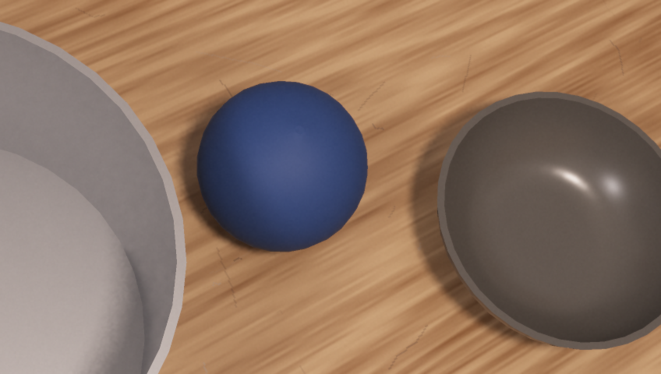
between the bowl near 556,220 and the ball near 282,166 which is further from camera
Answer:
The bowl lies farther out.
Guess how far the surface at 32,350 is from the lens.
Answer:
17.4 in.
I want to know how far the surface at 244,114 is from the camera.
Answer:
I'd estimate 17.3 in.
